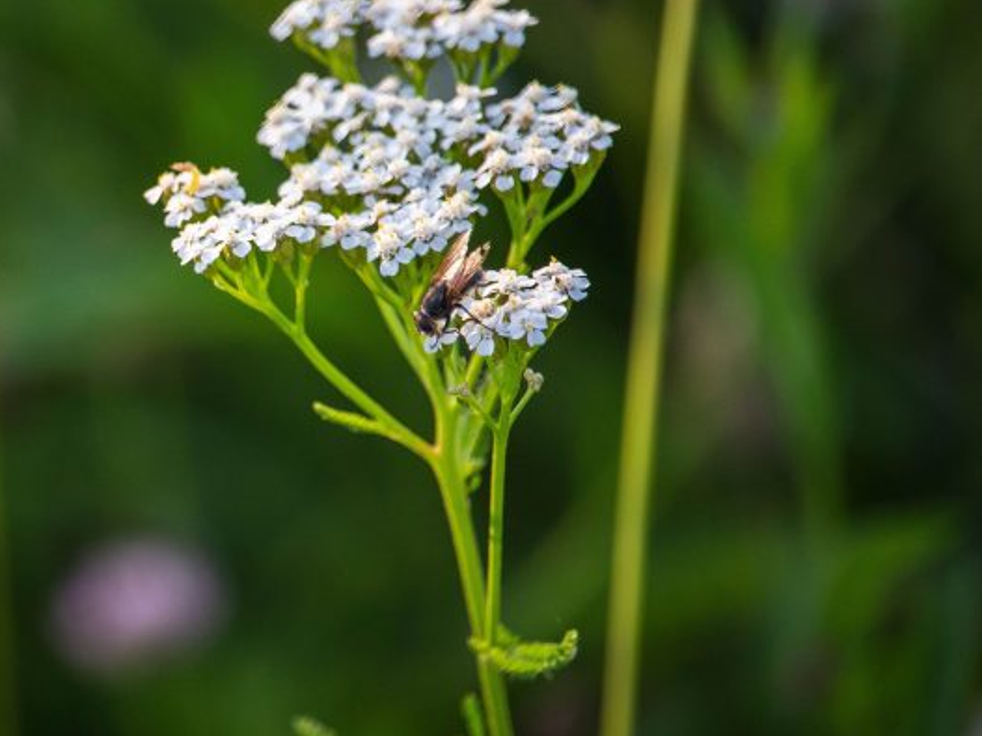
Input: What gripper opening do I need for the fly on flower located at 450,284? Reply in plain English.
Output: I'd put it at 3 mm.
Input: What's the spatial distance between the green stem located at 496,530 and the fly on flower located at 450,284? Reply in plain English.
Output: ~24 mm
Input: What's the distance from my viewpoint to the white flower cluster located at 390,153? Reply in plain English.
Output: Approximately 275 mm.
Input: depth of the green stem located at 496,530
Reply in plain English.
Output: The camera is 272 mm from the green stem located at 496,530.
